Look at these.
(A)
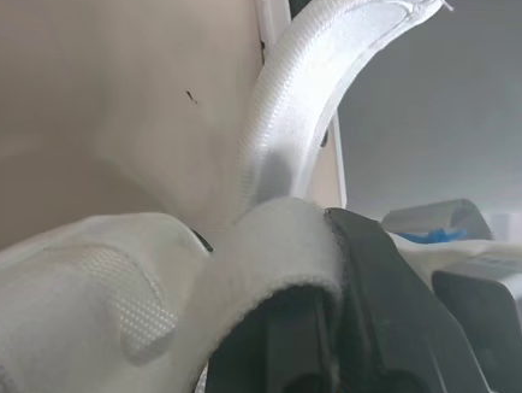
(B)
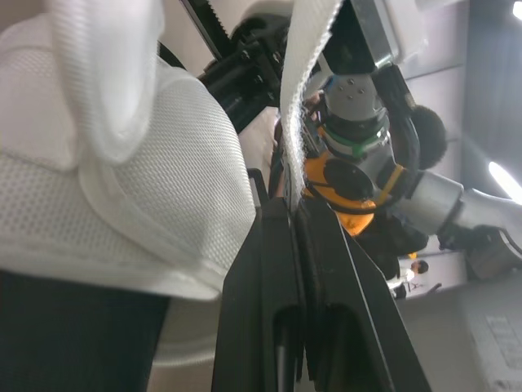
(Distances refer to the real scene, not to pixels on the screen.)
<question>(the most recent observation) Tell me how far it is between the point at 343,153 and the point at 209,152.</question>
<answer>24.2 cm</answer>
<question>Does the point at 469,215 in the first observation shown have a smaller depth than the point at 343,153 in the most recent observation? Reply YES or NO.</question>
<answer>YES</answer>
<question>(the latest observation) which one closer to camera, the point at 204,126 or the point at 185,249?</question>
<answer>The point at 185,249</answer>
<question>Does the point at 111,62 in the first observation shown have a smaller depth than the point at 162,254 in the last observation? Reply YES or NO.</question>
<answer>NO</answer>
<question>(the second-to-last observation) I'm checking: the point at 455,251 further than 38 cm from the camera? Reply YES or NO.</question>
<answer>NO</answer>
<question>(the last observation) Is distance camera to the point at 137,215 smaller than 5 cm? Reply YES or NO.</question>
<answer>NO</answer>
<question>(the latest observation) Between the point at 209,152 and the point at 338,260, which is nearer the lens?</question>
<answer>The point at 338,260</answer>
